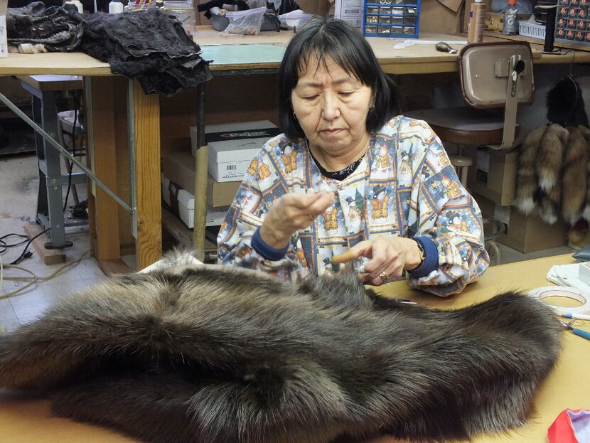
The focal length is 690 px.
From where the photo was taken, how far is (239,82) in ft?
11.4

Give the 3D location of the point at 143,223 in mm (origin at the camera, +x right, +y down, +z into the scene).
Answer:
(-598, 8, 2727)

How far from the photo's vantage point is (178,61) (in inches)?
98.0

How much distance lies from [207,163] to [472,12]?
1543mm

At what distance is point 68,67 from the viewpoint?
230 centimetres

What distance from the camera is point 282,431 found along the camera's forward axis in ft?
2.60

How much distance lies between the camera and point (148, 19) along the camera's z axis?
8.77 feet

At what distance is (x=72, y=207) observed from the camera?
426cm

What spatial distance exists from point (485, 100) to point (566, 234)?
109 cm

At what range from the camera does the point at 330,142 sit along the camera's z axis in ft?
4.92

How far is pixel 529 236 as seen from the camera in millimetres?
3637

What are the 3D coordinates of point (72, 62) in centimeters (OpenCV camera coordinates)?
(-78, -55, 241)

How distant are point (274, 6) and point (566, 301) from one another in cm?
343

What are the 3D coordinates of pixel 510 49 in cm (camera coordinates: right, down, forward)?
(95, -76, 306)

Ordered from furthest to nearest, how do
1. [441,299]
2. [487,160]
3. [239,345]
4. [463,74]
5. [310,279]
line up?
1. [487,160]
2. [463,74]
3. [441,299]
4. [310,279]
5. [239,345]

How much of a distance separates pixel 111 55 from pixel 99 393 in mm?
1837

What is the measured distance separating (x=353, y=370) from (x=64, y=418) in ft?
1.26

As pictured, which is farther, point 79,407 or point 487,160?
point 487,160

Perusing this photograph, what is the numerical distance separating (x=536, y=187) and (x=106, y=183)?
208cm

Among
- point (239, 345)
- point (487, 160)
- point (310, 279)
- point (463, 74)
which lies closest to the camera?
point (239, 345)

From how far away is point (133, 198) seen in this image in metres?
2.71
